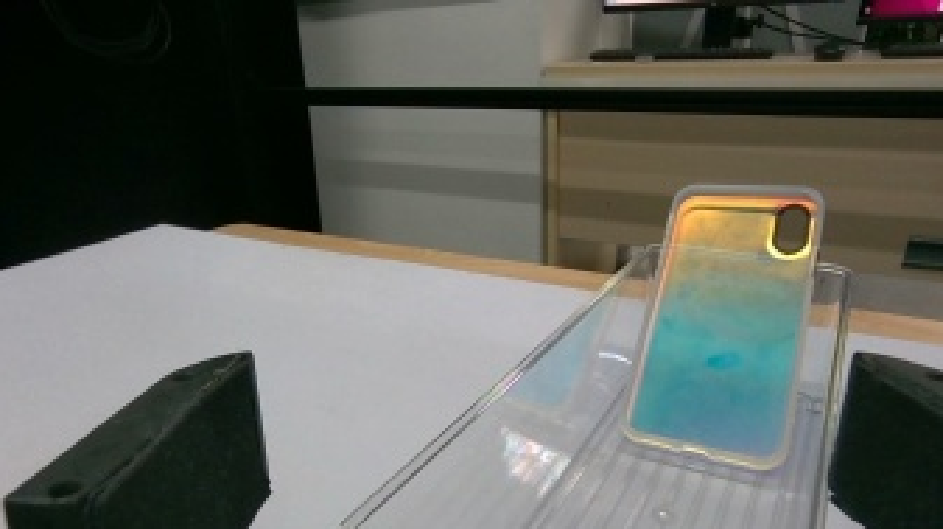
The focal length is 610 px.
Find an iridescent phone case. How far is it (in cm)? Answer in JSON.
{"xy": [728, 337], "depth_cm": 29.1}
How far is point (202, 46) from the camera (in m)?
1.461
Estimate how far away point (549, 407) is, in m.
0.240
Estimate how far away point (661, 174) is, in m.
1.435
